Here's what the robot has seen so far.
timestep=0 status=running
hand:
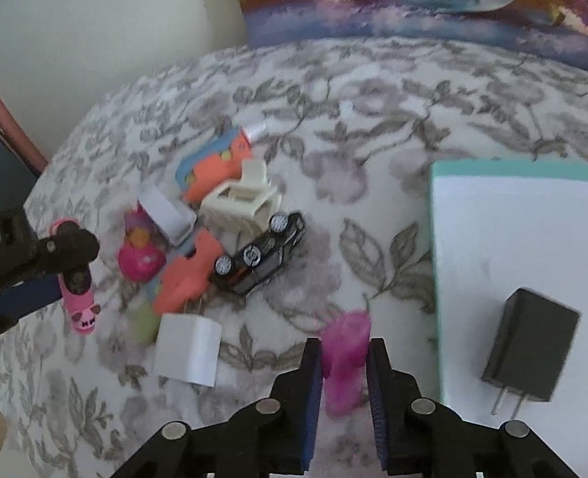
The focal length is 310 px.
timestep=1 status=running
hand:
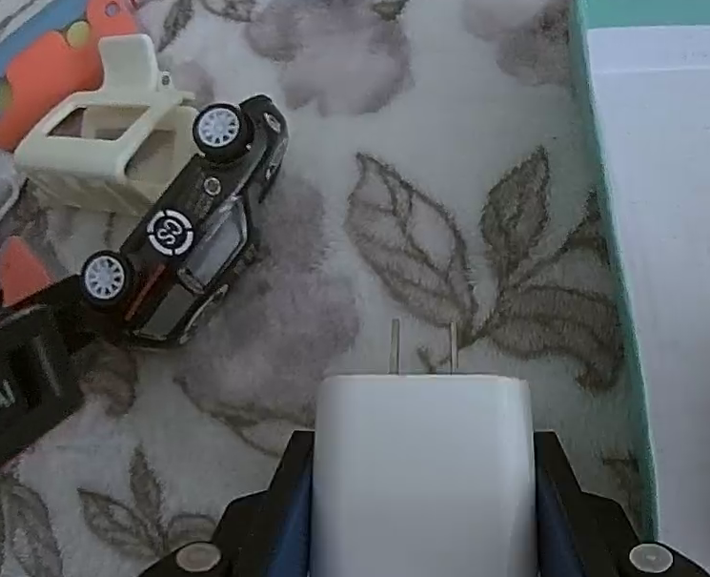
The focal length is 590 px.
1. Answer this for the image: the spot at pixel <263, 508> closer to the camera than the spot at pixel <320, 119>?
Yes
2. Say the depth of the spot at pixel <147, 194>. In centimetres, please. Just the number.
15.1
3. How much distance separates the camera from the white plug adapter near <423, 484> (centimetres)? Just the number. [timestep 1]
9.6
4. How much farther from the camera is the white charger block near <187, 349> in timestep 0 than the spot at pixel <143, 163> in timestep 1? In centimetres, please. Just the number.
2.4
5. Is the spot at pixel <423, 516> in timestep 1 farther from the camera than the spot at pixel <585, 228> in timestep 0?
No
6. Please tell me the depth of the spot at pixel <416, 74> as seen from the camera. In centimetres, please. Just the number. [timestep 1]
16.0
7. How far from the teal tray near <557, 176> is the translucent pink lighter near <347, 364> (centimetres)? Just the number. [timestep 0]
19.6
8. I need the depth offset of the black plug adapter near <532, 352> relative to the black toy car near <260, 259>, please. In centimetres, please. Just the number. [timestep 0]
-8.0
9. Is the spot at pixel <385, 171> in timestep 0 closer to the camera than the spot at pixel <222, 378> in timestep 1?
No
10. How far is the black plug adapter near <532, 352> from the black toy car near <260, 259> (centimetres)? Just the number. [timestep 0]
16.0
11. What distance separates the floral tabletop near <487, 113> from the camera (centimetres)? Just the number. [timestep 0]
23.0
